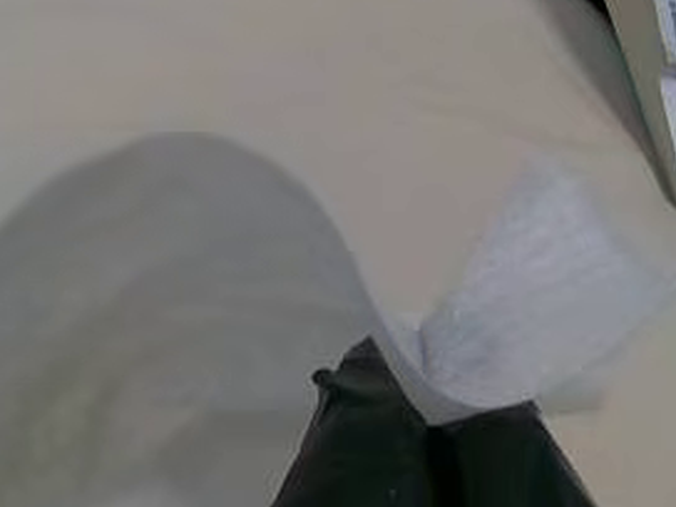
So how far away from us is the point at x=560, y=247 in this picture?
3.5in.
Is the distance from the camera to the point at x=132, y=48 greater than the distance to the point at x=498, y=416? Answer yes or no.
Yes.
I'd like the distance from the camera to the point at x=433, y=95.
12.1in.
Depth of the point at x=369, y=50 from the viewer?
12.7in.
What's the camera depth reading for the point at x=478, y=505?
2.9in.
